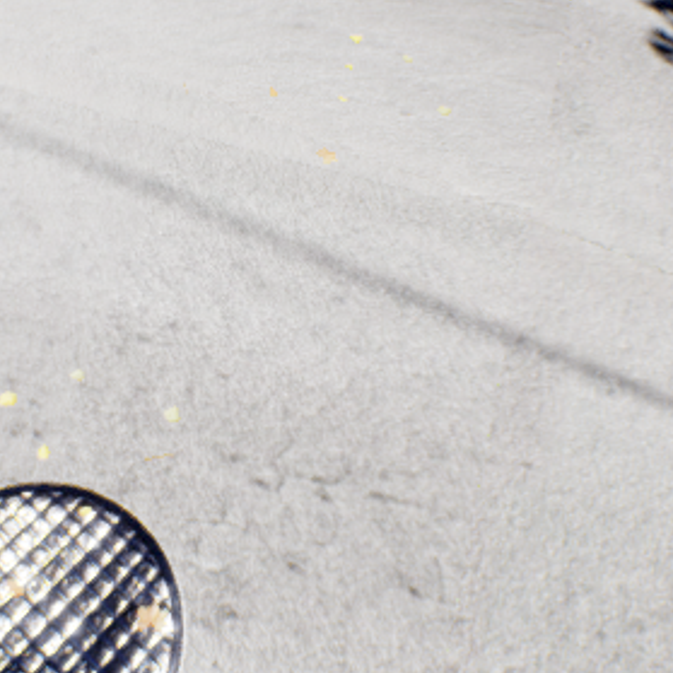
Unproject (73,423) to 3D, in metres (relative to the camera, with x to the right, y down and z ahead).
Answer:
(-1.21, 0.39, 3.42)

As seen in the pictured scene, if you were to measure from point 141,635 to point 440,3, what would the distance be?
5.42 meters

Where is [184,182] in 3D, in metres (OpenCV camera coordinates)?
(-0.92, -0.93, 4.46)

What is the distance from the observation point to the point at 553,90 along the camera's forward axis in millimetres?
6031

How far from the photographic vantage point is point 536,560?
3.73 meters

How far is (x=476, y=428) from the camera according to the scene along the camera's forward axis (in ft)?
13.3

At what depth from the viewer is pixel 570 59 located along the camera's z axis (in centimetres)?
636

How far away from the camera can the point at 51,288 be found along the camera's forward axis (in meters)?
3.78

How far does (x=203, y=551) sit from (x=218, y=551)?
6 cm

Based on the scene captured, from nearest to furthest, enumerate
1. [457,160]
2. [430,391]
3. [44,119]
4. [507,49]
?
[430,391] → [44,119] → [457,160] → [507,49]

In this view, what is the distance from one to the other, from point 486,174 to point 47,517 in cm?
351

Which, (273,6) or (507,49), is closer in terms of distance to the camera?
(273,6)

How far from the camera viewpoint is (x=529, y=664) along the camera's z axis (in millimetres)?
3443

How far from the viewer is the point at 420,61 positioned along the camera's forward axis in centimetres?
583

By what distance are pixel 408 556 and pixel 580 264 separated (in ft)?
7.44

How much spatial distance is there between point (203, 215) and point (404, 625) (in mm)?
2348

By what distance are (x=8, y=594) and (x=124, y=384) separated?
3.46 feet

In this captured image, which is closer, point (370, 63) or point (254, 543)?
point (254, 543)

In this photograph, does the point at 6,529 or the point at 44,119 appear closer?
the point at 6,529

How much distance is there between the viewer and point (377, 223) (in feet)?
15.4

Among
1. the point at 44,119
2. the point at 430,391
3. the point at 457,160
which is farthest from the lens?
the point at 457,160

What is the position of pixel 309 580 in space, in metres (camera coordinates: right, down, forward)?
(-0.14, 1.01, 3.37)

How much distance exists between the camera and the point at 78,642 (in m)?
2.94
